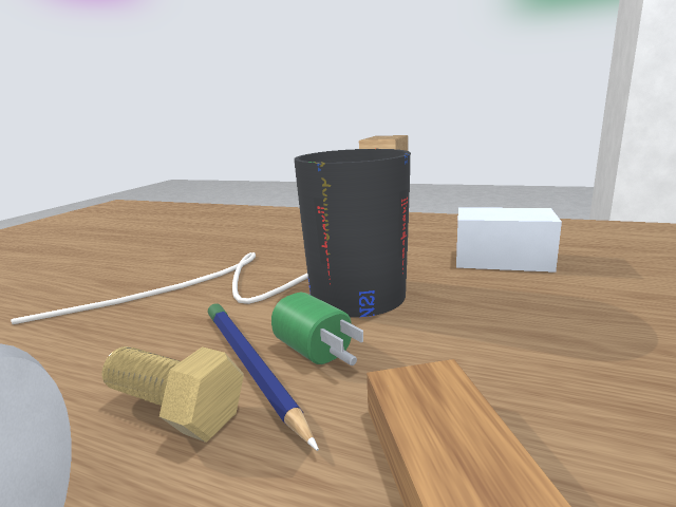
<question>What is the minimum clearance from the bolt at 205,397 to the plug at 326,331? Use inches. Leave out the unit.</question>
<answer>1.4</answer>
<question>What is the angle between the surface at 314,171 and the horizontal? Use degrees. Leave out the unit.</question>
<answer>88</answer>
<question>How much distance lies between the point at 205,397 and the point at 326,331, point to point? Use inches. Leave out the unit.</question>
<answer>2.6</answer>
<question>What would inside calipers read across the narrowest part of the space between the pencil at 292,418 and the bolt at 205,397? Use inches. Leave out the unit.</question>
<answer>0.4</answer>
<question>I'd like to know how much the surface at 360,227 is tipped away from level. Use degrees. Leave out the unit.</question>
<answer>88</answer>
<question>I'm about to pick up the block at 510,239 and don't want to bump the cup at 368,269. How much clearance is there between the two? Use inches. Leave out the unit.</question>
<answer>2.2</answer>
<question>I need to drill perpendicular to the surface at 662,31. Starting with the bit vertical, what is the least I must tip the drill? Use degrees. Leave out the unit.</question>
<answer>90</answer>
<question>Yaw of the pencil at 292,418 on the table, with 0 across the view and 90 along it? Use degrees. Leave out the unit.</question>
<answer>60</answer>
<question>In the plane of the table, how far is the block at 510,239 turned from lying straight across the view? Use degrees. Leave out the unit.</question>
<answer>15</answer>
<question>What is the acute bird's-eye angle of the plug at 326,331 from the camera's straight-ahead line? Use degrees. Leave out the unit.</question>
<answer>39</answer>
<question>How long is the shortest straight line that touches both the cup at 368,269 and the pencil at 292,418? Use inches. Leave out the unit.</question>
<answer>2.1</answer>
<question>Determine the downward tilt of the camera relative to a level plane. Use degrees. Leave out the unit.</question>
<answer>19</answer>
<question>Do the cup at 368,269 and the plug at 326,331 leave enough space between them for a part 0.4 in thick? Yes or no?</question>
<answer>Yes.</answer>
